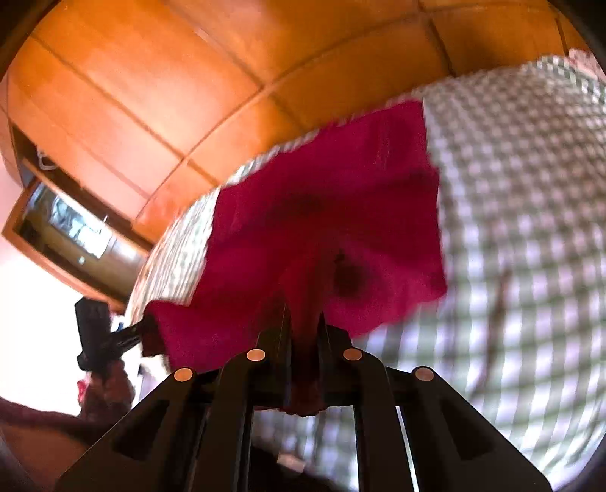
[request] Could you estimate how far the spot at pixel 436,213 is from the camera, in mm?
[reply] 207 mm
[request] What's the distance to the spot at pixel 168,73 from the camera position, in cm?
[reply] 36.8 cm
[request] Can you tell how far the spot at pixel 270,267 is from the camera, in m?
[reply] 0.318 m
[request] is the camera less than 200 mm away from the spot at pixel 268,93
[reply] Nope
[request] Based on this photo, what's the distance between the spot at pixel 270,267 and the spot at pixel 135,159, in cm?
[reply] 76.9 cm
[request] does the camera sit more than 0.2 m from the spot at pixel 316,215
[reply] Yep
